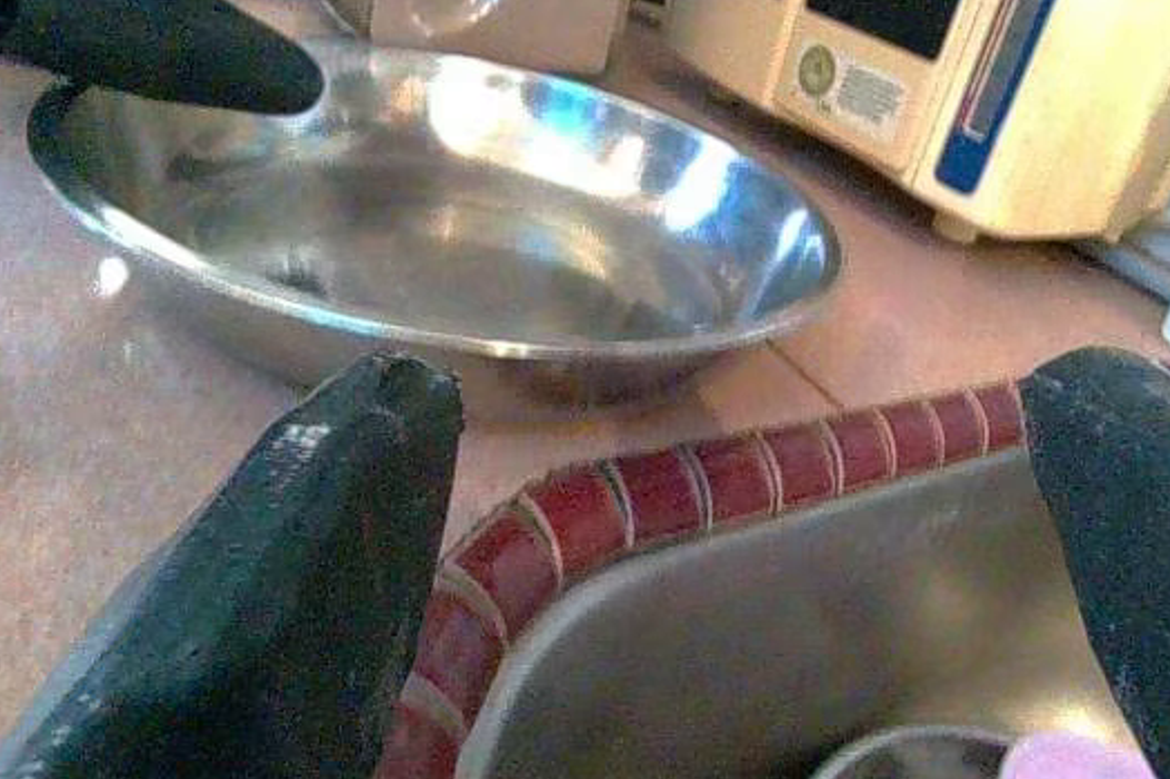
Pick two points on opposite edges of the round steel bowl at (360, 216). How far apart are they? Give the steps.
Physical size ≈ 15.1 cm
Opposite edges: (46, 173), (833, 281)
Size in the image = √((833 − 46)² + (281 − 173)²) = 794 px
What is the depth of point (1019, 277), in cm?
32.8
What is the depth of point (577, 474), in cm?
17.3
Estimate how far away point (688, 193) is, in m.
0.261
